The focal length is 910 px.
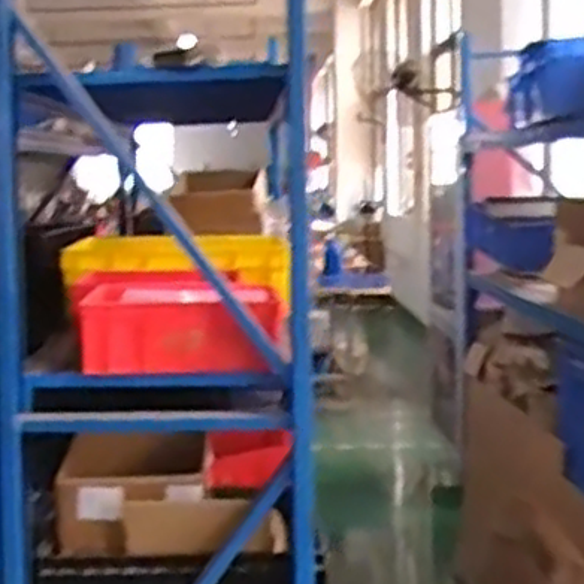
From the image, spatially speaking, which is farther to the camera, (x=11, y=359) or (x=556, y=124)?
(x=556, y=124)

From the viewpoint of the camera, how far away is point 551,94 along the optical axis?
7.661 feet

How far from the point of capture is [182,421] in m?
1.848

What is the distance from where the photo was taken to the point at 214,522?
1812 millimetres

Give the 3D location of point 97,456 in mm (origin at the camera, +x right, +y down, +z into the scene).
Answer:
(-399, 336, 1865)

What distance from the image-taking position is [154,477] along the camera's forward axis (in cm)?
185.9

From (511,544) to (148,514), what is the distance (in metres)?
1.262

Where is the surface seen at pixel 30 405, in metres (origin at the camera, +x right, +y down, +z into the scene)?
(-0.498, 0.216, 1.715)

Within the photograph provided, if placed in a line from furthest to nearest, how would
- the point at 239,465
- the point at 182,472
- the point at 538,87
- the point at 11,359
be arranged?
the point at 538,87, the point at 239,465, the point at 182,472, the point at 11,359

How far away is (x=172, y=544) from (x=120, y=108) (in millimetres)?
952

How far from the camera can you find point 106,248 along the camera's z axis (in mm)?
2309

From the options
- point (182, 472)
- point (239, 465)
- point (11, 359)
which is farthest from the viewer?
point (239, 465)

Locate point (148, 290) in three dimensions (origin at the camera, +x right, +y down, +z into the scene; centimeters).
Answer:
(-30.5, -0.3, 190.8)

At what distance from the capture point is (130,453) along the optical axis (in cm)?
187.3

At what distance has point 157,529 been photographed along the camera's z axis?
5.966 ft

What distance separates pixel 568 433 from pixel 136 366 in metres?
1.210

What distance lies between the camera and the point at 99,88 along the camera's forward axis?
5.927ft

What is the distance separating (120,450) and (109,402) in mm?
132

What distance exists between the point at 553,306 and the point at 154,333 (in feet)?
4.304

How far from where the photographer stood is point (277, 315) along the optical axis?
1796 millimetres

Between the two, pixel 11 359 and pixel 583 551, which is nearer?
pixel 11 359

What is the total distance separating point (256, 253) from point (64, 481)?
0.773 meters

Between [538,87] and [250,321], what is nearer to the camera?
[250,321]
